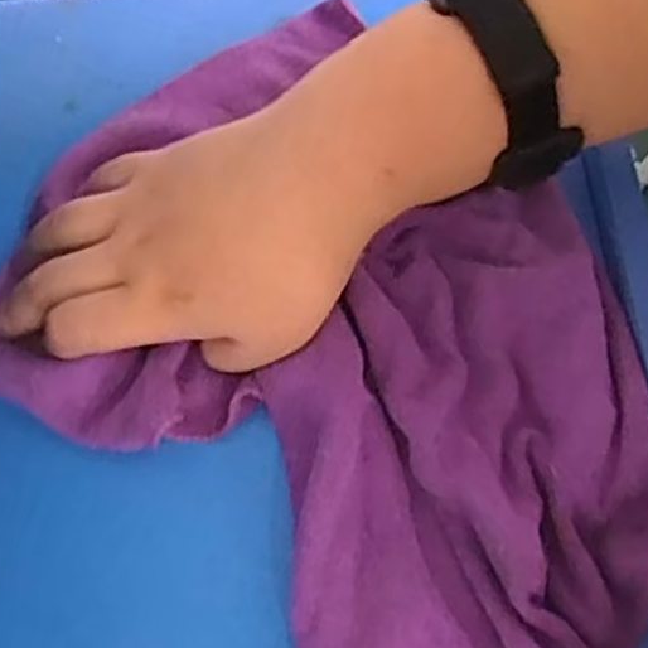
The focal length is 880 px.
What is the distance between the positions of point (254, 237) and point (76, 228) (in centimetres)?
8.3

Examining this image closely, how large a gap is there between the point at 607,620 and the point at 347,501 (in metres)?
0.099

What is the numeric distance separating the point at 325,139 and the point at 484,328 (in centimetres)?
10.4

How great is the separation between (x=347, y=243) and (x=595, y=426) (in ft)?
0.368

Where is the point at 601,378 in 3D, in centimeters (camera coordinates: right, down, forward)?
(10.5, 2.1, 32.4)

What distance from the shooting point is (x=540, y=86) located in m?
0.288

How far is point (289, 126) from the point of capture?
30.1 cm

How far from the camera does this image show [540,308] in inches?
13.56

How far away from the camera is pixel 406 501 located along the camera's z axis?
12.54 inches

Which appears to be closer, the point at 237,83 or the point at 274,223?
the point at 274,223

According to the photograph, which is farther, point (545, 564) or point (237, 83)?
point (237, 83)

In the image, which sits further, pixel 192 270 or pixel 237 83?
pixel 237 83

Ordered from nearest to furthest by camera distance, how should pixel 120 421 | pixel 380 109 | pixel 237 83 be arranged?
pixel 380 109
pixel 120 421
pixel 237 83

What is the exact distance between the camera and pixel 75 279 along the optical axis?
1.104 feet

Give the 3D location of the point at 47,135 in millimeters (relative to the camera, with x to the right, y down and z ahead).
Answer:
(-129, -89, 433)

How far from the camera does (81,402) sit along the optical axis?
0.348 m

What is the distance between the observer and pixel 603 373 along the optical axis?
325 millimetres

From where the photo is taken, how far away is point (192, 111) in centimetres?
41.7

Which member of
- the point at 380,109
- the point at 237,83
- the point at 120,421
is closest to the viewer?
the point at 380,109

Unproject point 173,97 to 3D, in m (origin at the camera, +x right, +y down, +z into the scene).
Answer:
(-0.069, -0.105, 0.421)

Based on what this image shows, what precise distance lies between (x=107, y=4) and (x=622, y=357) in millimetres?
310

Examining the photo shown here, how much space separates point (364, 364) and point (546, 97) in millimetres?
118

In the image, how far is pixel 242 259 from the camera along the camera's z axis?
308 mm
